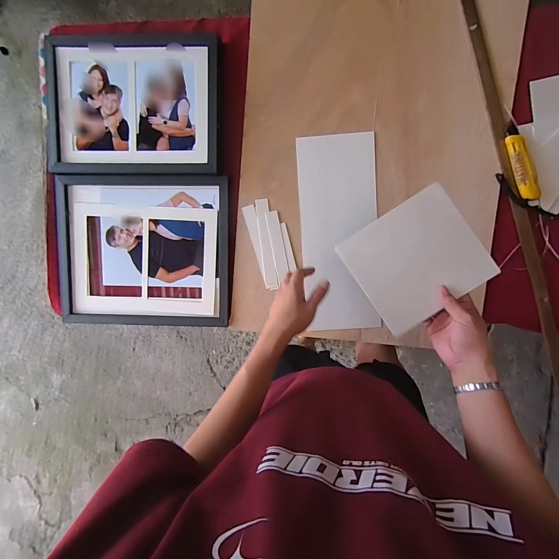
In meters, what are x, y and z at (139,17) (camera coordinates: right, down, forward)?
(-0.611, -1.143, 1.300)

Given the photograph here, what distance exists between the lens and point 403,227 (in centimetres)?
49.2

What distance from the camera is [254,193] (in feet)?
1.991

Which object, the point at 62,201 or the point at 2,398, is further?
the point at 2,398

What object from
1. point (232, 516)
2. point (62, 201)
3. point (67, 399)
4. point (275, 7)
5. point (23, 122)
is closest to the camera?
point (232, 516)

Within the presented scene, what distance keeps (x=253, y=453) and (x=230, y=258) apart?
0.393 meters

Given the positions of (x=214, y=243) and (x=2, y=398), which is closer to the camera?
(x=214, y=243)

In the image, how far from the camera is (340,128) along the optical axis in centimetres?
59.3

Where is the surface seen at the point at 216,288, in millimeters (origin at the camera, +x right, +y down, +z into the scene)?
(-133, 19, 625)

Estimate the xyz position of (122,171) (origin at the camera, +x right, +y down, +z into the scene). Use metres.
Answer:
(-0.319, -0.220, 0.607)

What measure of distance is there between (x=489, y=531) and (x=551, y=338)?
52.8 cm

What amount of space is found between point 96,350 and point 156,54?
133.3cm

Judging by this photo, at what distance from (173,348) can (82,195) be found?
3.141 feet

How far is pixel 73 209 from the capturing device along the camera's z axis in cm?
62.9

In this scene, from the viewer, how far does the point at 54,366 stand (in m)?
1.457

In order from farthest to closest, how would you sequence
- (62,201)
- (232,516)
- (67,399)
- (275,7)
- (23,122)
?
1. (67,399)
2. (23,122)
3. (62,201)
4. (275,7)
5. (232,516)

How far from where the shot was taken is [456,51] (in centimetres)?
56.5

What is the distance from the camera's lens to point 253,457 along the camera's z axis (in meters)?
0.297

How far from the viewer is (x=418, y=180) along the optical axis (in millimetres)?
590

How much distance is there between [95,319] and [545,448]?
6.492 ft

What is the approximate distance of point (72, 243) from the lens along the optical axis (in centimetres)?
63.6

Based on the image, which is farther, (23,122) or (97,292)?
(23,122)

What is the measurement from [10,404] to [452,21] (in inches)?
87.97
